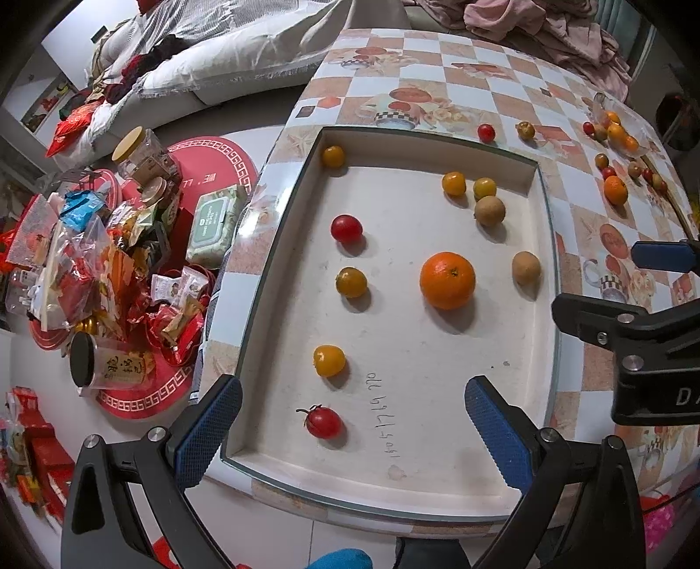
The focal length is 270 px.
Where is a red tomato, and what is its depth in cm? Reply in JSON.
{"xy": [346, 228], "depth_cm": 19.8}
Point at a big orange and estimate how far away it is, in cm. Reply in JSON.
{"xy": [448, 279], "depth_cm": 16.2}
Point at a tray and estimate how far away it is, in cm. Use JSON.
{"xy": [411, 457], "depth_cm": 16.2}
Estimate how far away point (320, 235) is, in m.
0.22
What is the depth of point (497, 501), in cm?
13.8
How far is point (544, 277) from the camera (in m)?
0.17
